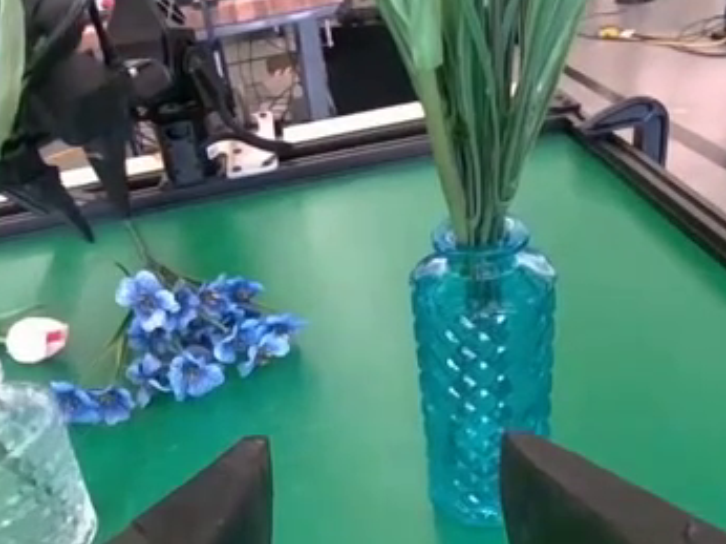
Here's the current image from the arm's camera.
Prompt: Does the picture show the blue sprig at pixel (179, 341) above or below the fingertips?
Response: above

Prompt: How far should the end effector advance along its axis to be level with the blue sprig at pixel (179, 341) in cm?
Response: ~31.1 centimeters

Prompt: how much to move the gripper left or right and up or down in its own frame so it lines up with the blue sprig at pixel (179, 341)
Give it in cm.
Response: 9.6 centimeters to the left and 8.7 centimeters down

